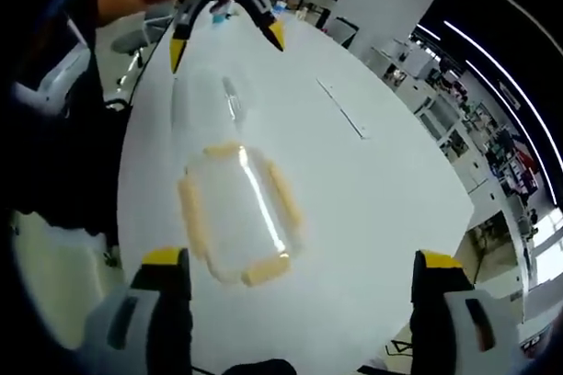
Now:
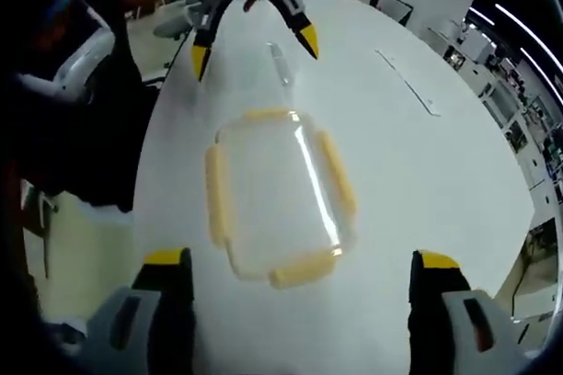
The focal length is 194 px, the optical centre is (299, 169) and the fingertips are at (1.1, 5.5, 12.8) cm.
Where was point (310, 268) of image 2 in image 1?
[270, 269]
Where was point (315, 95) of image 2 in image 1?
[262, 129]
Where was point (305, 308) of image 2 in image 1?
[273, 300]
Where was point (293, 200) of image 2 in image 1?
[250, 218]
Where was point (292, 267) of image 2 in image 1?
[258, 269]
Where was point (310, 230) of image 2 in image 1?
[266, 239]
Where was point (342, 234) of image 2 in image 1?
[290, 242]
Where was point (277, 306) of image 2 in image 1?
[251, 300]
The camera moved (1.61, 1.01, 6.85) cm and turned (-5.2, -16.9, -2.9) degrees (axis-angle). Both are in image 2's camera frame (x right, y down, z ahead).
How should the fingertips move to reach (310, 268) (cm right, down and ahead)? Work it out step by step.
In image 1: (270, 269)
Lens distortion: too large to triangulate
Estimated depth: about 18.5 cm
Right of the camera: about 1.2 cm
Down from the camera: about 10.4 cm
From the fingertips = (right, down, depth) - fingertips = (1.2, 10.4, 18.5) - (1.1, 5.5, 12.8) = (0.1, 4.9, 5.7) cm
If I closed now, would that point be between the fingertips? no
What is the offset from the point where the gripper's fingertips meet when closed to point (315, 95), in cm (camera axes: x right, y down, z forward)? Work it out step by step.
In image 1: (262, 129)
Lens distortion: too large to triangulate
Estimated depth: about 31.8 cm
Right of the camera: about 2.9 cm
Down from the camera: about -12.8 cm
From the fingertips = (right, down, depth) - fingertips = (2.9, -12.8, 31.8) - (1.1, 5.5, 12.8) = (1.8, -18.3, 19.0) cm
If I closed now, would that point be between the fingertips? no
